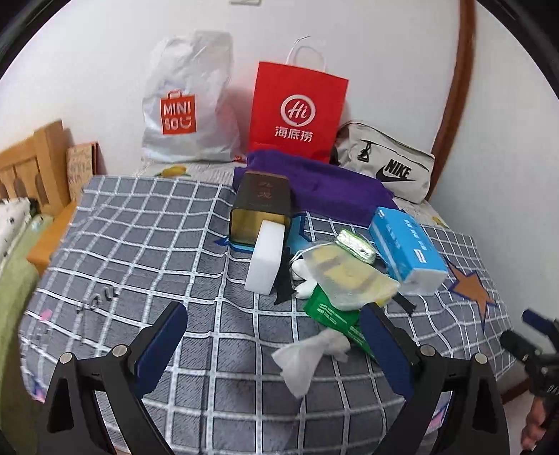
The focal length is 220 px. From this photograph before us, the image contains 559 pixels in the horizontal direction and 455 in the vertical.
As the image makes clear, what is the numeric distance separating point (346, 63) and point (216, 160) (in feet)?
1.64

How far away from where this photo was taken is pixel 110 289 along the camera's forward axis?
194mm

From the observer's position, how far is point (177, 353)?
0.17 metres

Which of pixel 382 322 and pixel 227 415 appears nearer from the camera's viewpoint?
pixel 382 322

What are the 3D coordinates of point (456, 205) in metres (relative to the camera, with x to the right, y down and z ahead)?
(0.662, -0.095, 0.623)

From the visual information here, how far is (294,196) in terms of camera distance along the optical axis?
15.44 inches

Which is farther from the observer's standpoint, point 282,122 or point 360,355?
point 282,122

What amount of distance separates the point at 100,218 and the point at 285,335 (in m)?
0.35

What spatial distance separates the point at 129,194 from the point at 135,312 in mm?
252

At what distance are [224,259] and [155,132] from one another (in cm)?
37.9

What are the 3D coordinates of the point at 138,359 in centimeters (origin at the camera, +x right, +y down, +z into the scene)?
(-5.0, 4.6, 5.5)

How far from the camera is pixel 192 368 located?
0.16m

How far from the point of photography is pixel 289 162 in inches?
21.65

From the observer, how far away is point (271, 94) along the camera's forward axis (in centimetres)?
47.0

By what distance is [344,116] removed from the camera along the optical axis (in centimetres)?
62.7

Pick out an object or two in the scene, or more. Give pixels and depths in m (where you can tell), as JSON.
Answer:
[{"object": "checked cloth", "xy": [152, 223], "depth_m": 0.302}, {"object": "grey Nike pouch", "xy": [388, 162], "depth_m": 0.550}, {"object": "white Miniso bag", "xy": [190, 102], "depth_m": 0.381}, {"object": "red paper bag", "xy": [299, 112], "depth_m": 0.499}, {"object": "wooden headboard", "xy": [25, 166]}]

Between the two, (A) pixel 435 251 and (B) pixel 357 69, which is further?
(B) pixel 357 69

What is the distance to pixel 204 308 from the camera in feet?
0.69
